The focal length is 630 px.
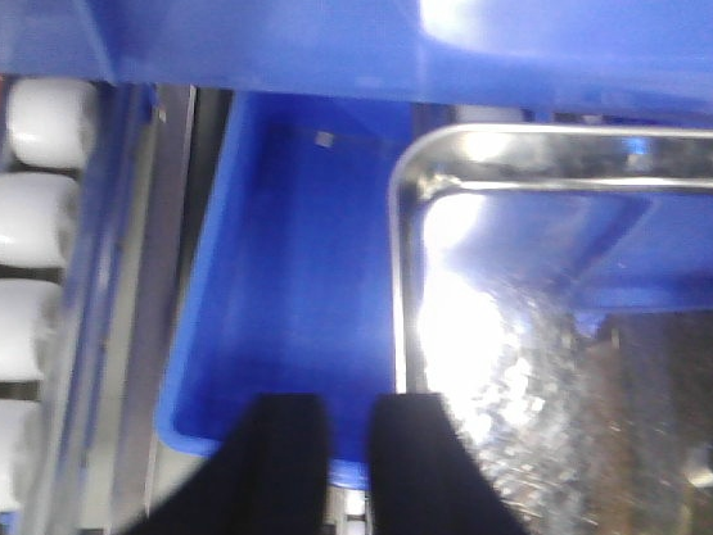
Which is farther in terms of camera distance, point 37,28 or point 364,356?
point 364,356

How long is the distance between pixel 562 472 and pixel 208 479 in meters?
0.17

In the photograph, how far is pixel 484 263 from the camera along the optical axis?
0.25 m

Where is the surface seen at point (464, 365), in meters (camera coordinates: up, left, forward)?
(-0.036, -0.040, 0.236)

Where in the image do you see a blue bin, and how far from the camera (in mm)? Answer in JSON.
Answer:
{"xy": [290, 266], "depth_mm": 752}

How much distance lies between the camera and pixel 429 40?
218 millimetres

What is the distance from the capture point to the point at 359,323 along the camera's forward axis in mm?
706

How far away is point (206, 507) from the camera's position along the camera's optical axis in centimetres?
8.2

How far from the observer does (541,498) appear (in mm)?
224

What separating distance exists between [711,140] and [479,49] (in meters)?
0.09

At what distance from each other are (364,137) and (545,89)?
594mm

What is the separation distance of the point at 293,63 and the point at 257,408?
5.66 inches

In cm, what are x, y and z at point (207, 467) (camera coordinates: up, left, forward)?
(-2.9, 2.1, 9.1)

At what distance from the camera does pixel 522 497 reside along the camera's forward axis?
0.733ft

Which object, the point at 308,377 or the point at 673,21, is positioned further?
the point at 308,377

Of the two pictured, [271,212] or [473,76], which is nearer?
[473,76]

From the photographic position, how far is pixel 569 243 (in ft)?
0.84

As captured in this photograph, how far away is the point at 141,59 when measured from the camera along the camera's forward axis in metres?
0.21
